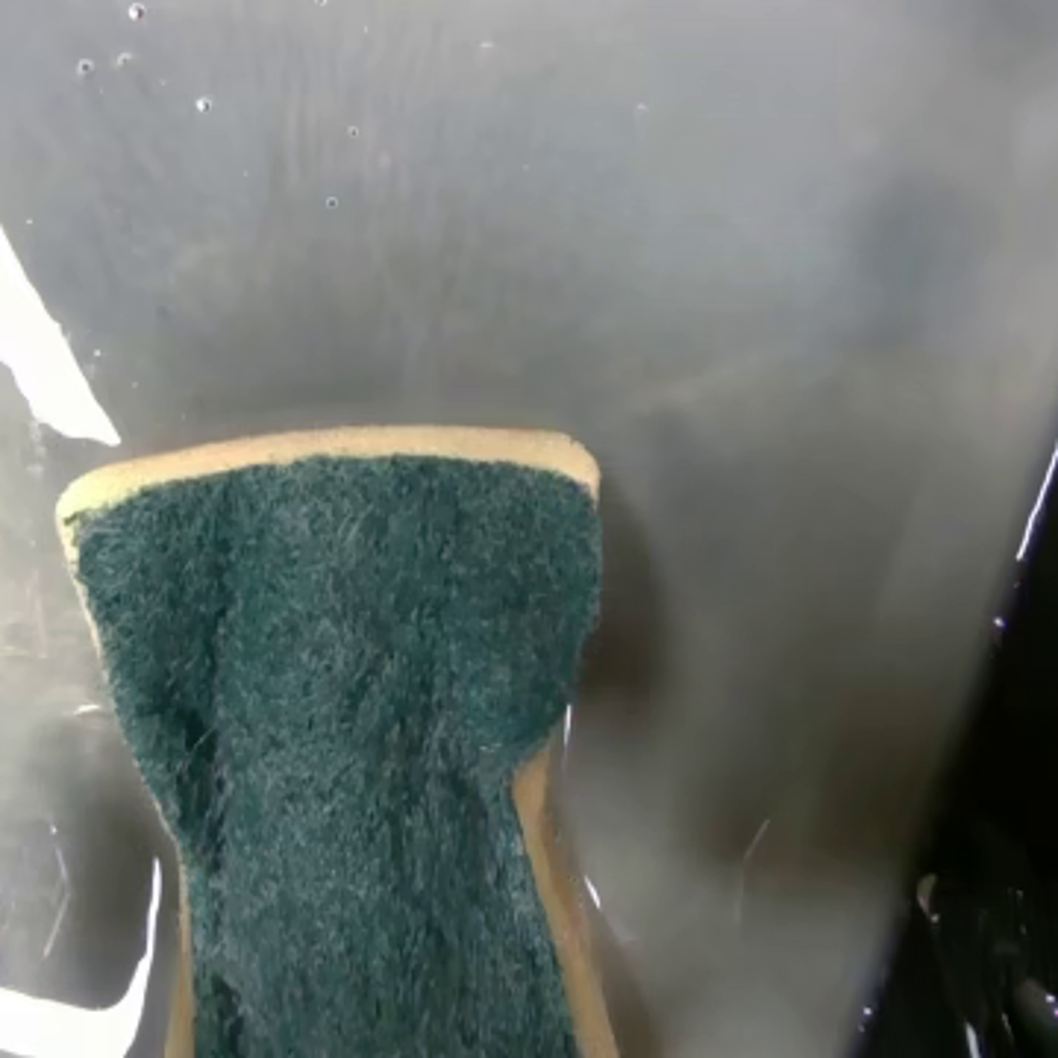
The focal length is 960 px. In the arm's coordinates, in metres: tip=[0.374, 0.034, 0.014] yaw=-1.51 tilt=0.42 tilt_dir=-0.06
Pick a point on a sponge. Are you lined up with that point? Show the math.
Sponge: pixel (330, 733)
Spot straight below the gripper: (453, 868)
Error right in the picture ≈ -0.012 m
Error up in the picture ≈ 0.015 m
Picture right, in the arm's axes = (cos(yaw), sin(yaw)) = (cos(-1.51), sin(-1.51)) = (0.061, -0.998)
Picture up, in the arm's axes = (-sin(yaw), cos(yaw)) = (0.998, 0.061)
Move = error right · picture right + error up · picture up = -0.012 · (0.061, -0.998) + 0.015 · (0.998, 0.061) = (0.014, 0.013) m
New position = tip + move = (0.374, 0.034) + (0.014, 0.013) = (0.388, 0.047) m
Distance to move = √(0.014² + 0.013²) = 0.019 m
Lined up (within 0.02 m)? 0.019 < 0.02, so yes
